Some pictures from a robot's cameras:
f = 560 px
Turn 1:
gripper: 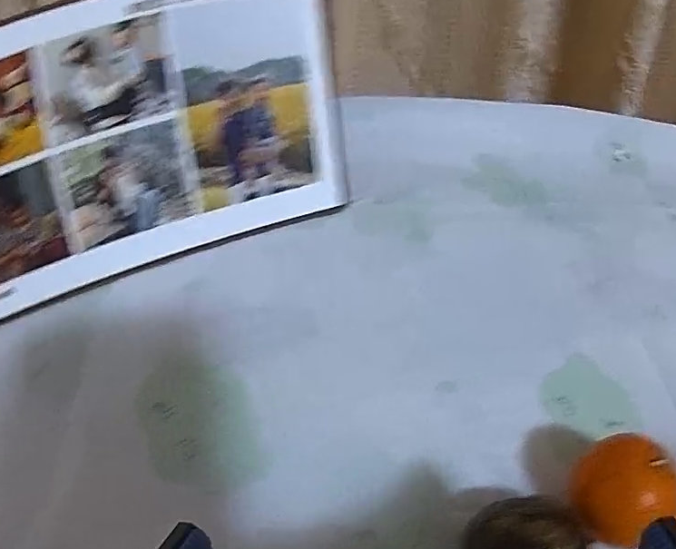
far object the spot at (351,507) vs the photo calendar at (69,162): The photo calendar at (69,162).
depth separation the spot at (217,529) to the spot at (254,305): 3.4 inches.
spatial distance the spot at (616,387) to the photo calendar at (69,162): 10.8 inches.
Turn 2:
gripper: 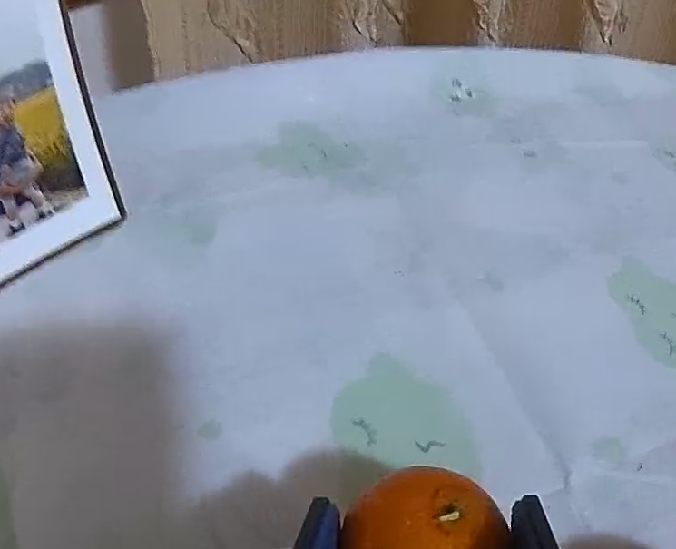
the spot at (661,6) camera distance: 25.5 inches.
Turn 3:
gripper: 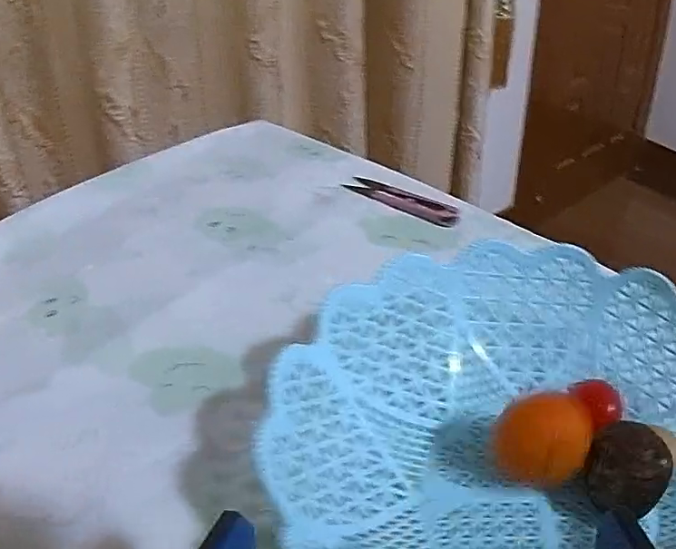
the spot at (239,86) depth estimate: 31.1 inches.
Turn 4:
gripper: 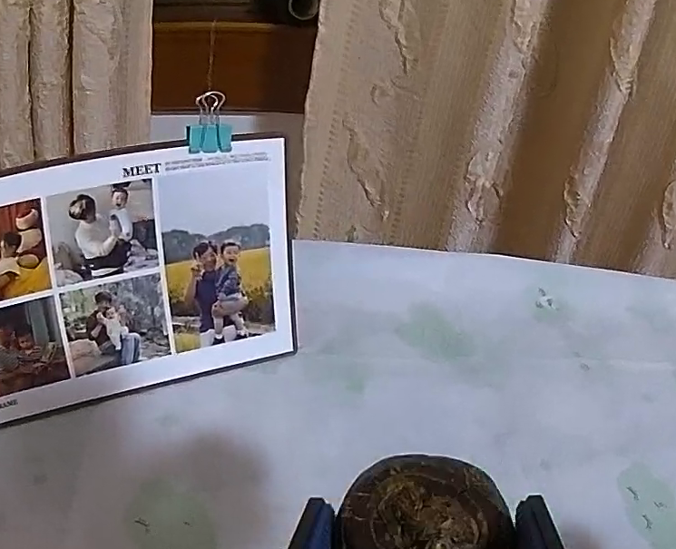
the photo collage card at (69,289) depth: 11.7 inches.
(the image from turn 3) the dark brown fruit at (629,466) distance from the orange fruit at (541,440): 1.5 inches.
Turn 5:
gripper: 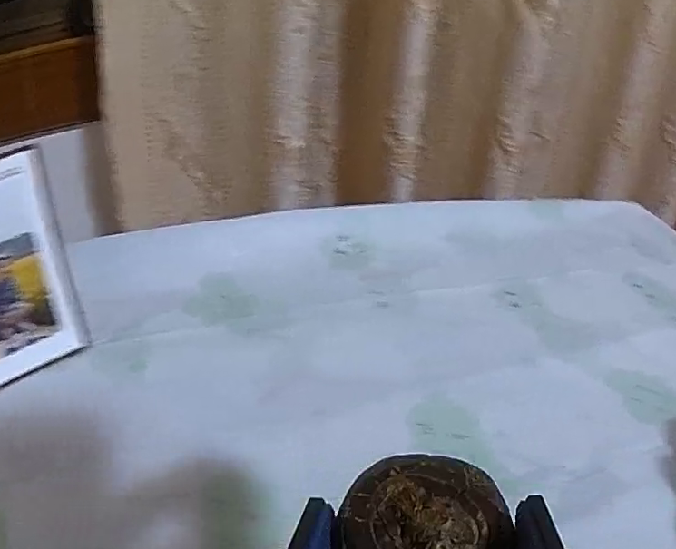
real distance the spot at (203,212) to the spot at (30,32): 14.5 inches.
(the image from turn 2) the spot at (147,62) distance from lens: 23.3 inches.
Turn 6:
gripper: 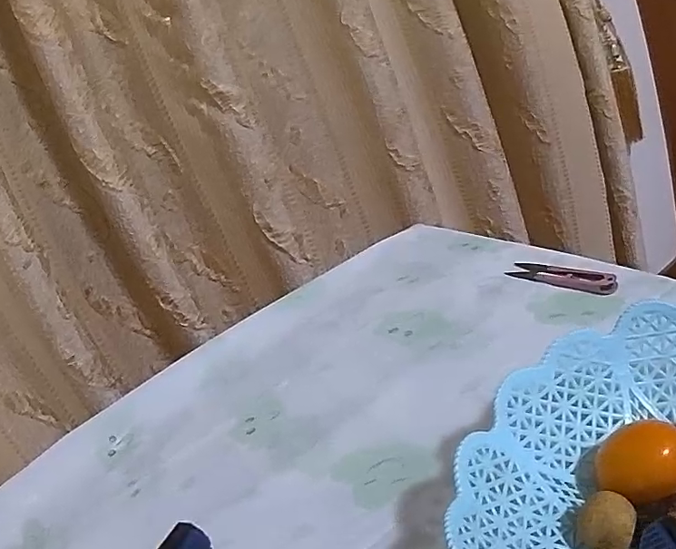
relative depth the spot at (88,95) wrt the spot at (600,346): 12.5 inches.
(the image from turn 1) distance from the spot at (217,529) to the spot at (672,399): 7.6 inches.
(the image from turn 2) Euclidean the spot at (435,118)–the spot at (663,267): 6.4 inches.
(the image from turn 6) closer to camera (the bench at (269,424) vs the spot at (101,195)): The bench at (269,424).
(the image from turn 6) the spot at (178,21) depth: 24.0 inches.
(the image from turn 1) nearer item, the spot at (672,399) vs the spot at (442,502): The spot at (442,502).
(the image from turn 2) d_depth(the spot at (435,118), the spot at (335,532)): 8.6 inches.
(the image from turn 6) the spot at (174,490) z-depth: 14.3 inches.
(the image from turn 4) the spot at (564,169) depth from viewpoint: 25.3 inches.
